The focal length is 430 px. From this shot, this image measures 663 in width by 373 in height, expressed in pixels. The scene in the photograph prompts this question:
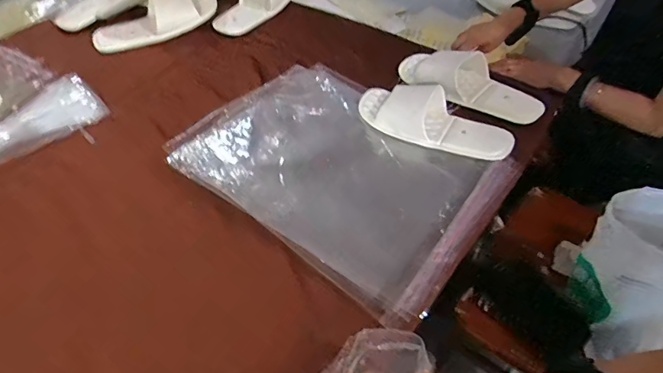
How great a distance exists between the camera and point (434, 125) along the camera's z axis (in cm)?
62.2

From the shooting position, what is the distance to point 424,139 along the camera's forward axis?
0.614m

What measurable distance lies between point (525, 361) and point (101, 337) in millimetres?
692

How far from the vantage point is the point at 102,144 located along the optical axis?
2.179ft

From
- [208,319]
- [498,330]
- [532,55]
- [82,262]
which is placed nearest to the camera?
[208,319]

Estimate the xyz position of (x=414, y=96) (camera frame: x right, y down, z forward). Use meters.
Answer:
(0.125, -0.136, 0.649)

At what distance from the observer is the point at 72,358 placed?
468 mm

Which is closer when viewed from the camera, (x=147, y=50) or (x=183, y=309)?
(x=183, y=309)

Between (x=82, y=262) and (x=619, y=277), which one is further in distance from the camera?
(x=619, y=277)

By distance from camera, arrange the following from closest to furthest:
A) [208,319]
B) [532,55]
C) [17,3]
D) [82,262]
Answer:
[208,319] → [82,262] → [532,55] → [17,3]

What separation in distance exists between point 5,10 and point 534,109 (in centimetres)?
157.0

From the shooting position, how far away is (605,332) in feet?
2.472

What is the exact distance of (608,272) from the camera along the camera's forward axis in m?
0.699

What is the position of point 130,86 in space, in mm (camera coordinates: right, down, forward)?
(-353, -176, 757)

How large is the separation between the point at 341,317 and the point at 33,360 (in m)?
0.337

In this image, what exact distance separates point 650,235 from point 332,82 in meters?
0.630

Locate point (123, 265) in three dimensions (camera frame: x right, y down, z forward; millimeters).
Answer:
(-269, 102, 555)

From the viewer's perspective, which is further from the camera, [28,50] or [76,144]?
[28,50]

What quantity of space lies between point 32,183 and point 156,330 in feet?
1.011

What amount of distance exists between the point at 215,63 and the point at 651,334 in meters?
0.868

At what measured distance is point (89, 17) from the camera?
868mm

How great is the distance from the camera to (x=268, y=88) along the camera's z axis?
2.317 feet

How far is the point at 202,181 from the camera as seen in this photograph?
0.562 m
